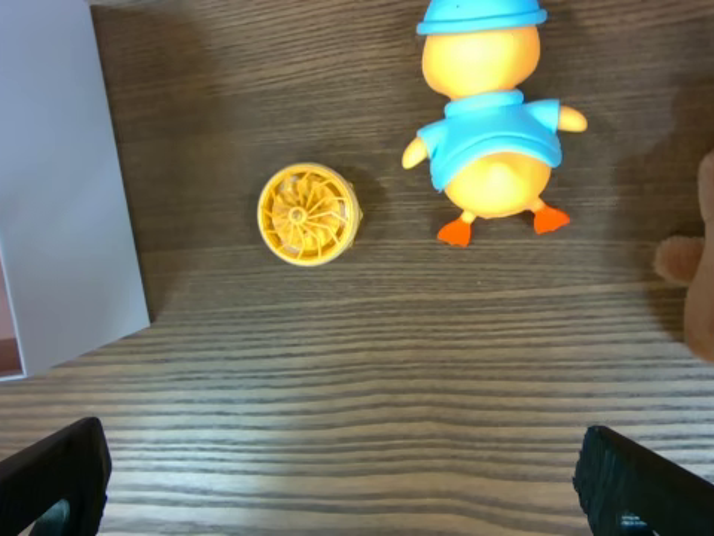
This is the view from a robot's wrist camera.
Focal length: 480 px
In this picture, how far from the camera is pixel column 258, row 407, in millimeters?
It's 285 millimeters away.
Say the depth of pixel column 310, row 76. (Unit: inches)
About 10.0 inches from the camera.
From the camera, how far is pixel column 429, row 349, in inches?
Around 10.3 inches.
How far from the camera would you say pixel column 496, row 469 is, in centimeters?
It's 26.5 centimeters away.
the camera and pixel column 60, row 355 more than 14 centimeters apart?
Yes
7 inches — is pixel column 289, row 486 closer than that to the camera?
No
